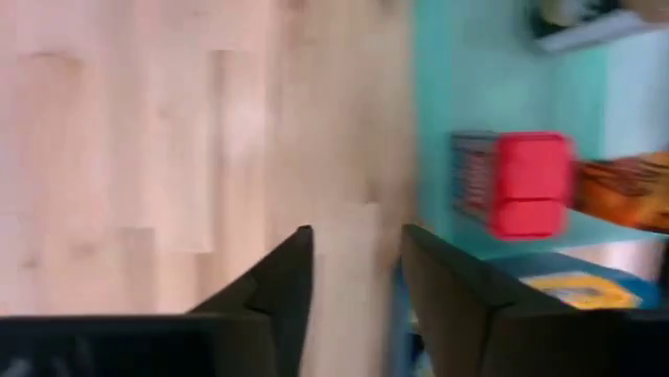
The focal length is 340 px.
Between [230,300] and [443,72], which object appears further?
[443,72]

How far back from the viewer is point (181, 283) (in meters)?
0.274

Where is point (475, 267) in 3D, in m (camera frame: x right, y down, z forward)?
(0.033, 0.019, 0.078)

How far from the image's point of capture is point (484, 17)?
0.865 ft

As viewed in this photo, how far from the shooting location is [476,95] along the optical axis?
274mm

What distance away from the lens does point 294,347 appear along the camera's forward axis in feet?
0.254

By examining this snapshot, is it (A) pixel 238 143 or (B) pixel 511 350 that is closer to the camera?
(B) pixel 511 350

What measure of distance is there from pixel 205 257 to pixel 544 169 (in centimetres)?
24.8

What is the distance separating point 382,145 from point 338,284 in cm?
12.2

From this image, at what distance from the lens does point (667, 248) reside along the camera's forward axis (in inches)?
12.32

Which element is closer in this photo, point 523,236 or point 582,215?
point 523,236

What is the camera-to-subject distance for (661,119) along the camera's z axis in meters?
0.294

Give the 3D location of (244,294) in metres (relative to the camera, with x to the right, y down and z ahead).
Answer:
(-0.017, 0.021, 0.065)

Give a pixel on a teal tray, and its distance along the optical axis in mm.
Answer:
[450,94], 272 mm

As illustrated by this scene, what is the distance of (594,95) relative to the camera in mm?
284

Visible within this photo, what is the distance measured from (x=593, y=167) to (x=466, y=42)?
132mm

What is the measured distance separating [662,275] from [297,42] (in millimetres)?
393

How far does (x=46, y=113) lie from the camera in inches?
9.53
